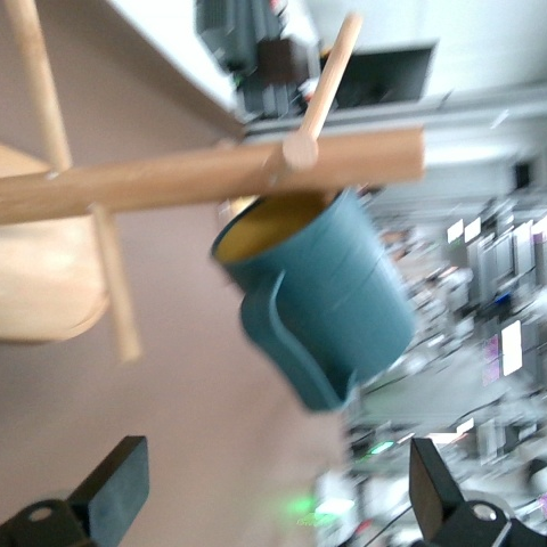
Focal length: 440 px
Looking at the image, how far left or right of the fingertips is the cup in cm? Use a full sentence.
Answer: The horizontal offset in the image from the tool tip to the cup is 1.8 cm right.
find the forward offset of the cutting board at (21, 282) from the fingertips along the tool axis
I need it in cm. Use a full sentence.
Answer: Along the tool axis, the cutting board sits beyond the tool tip by 16.0 cm.
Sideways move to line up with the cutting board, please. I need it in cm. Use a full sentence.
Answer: The TCP must translate sideways to align with the cutting board, by 20.0 cm left.
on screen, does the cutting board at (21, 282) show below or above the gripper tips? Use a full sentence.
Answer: In the picture, the cutting board at (21, 282) is above the gripper tips.
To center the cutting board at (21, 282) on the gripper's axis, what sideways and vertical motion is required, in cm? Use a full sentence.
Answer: The sideways and vertical offset from the gripper's axis to the cutting board at (21, 282) is 20.0 cm left and 4.6 cm up.
